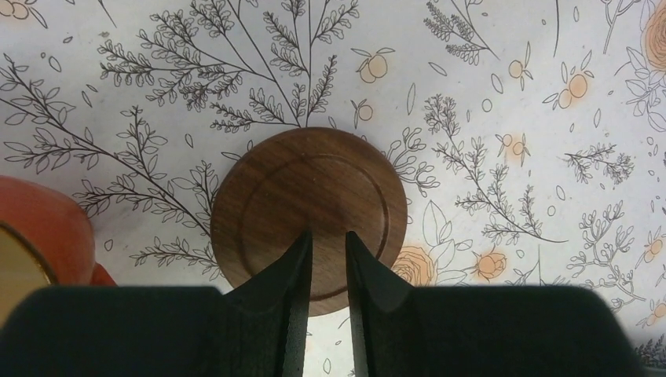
Query: Guess how far the point at x=146, y=20 is from the lens.
Result: About 12.2 cm.
Query: Which one is closer up, the round brown saucer at x=309, y=206 or the orange-red cup at x=34, y=236?
Result: The orange-red cup.
Query: In terms of distance to the camera, which is greater: the point at x=371, y=331 or the point at x=172, y=172?
Result: The point at x=172, y=172.
